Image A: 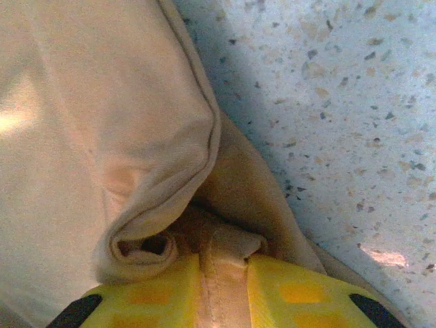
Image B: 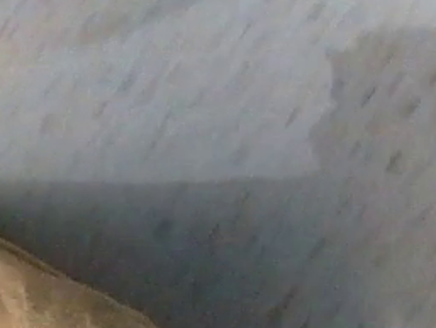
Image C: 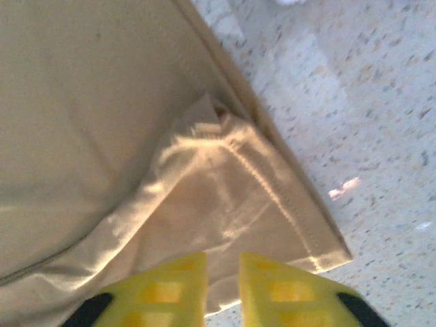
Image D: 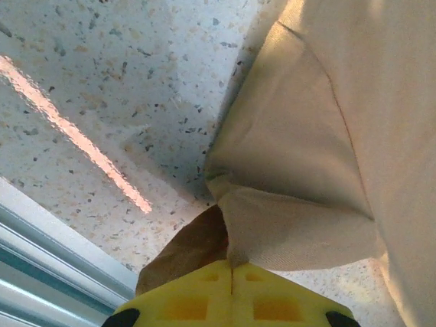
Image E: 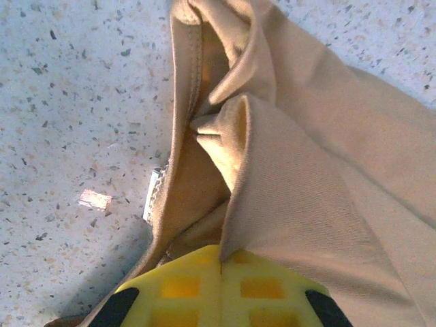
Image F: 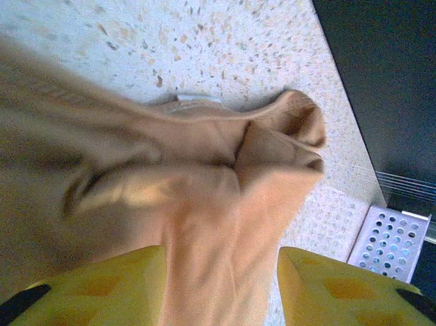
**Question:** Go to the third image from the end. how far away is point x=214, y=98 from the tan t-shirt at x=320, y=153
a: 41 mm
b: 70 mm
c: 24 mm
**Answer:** b

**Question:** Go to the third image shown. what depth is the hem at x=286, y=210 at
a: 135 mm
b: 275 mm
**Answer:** a

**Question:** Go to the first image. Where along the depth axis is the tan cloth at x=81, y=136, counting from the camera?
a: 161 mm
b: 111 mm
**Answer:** b

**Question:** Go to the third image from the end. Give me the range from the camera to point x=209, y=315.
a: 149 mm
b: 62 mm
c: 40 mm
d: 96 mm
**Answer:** b

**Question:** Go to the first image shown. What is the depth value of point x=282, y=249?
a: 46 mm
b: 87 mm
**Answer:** b

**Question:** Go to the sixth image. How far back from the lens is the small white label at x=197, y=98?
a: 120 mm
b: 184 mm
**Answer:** a

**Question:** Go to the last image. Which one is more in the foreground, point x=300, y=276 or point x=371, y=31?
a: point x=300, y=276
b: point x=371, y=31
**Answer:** a

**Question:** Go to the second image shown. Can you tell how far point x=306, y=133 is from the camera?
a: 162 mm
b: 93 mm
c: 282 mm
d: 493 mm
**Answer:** a

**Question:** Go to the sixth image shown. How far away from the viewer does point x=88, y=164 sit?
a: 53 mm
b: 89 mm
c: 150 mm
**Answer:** b

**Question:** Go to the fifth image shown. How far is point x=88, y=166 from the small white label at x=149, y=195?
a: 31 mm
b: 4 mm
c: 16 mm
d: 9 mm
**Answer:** a

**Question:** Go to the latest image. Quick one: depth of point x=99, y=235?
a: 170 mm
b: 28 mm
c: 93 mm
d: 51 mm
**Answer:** c

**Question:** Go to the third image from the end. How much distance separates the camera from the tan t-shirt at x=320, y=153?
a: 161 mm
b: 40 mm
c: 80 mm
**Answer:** a

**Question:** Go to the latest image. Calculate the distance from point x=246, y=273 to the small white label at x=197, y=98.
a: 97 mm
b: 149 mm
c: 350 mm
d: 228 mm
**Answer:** a

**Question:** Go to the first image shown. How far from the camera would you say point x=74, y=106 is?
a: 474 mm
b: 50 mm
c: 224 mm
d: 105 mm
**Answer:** d

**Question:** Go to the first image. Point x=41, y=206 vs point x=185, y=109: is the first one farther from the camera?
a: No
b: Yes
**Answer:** b

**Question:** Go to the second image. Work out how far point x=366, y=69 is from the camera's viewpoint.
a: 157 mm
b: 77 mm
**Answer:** a

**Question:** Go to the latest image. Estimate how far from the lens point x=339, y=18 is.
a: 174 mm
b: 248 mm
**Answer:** a

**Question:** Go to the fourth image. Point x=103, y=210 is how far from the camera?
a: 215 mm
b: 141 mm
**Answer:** b

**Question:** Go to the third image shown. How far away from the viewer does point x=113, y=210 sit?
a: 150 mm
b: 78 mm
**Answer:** a

